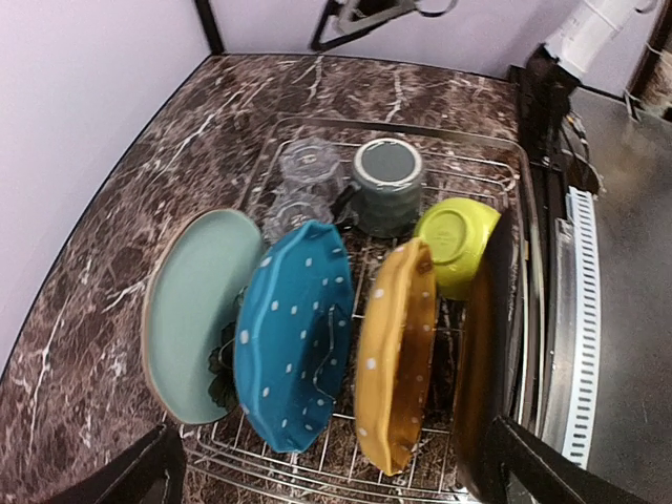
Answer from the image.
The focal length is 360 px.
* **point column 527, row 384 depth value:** 34 cm.
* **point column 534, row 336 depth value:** 37 cm.
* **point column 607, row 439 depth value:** 29 cm.
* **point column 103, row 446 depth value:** 35 cm.
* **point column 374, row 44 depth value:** 71 cm.
